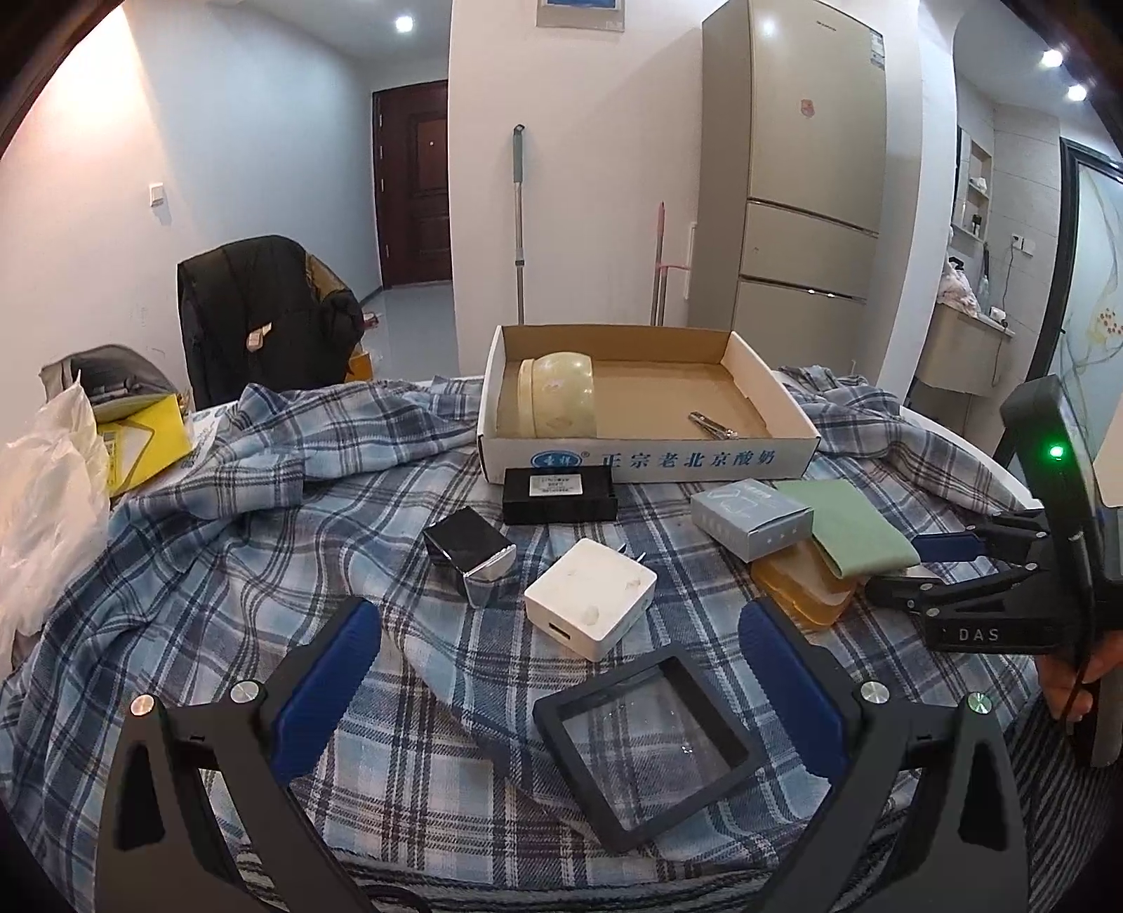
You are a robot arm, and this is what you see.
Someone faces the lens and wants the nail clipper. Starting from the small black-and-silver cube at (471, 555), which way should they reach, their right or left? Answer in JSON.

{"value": "left"}

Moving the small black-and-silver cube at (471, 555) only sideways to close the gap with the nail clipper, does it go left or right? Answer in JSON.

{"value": "right"}

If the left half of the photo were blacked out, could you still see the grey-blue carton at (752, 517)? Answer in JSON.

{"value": "yes"}

